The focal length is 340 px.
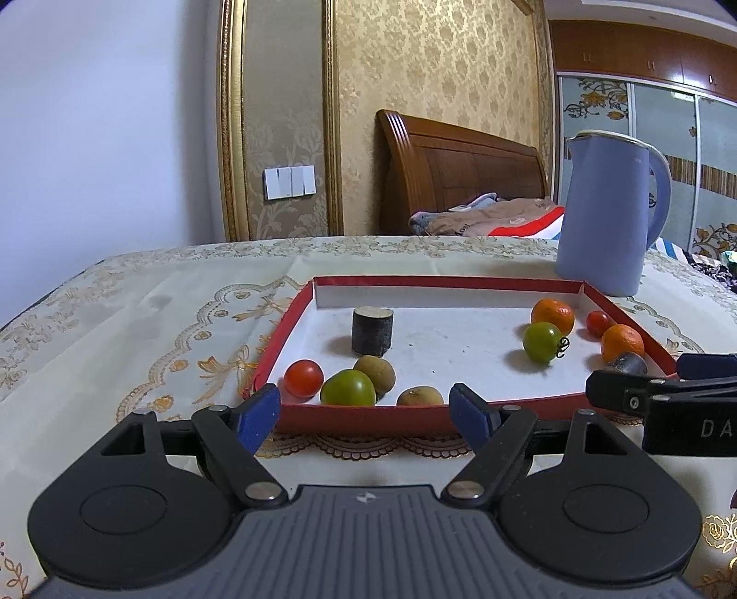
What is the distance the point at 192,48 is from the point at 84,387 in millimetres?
937

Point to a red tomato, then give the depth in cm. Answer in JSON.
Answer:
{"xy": [304, 378], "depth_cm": 22.4}

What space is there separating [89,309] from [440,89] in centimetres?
162.7

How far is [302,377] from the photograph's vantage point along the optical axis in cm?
22.4

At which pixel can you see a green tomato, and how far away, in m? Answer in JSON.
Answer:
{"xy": [347, 388], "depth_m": 0.201}

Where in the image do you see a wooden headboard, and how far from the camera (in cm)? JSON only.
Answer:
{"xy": [456, 171], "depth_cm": 144.2}

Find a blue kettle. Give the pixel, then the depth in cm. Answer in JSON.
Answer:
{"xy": [609, 216], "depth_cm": 37.5}

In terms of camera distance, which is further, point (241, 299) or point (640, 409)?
point (241, 299)

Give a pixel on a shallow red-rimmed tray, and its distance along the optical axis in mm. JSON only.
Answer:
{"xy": [442, 283], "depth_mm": 354}

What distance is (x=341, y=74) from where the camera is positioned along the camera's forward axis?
100.1 centimetres

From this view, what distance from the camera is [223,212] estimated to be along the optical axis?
83.4 centimetres

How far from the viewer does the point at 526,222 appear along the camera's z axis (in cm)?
131.2

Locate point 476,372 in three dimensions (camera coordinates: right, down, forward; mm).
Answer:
(87, 52, 257)

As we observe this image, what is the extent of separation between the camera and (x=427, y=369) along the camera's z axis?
0.871ft

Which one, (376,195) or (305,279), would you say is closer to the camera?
(305,279)

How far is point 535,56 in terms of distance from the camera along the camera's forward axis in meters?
2.060

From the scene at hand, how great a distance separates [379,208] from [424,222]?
0.692 feet

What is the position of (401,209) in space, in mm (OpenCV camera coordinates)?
(135, -352, 1228)

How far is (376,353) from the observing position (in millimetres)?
279

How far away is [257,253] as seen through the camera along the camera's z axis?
57.5cm

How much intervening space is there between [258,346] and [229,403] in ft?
0.247
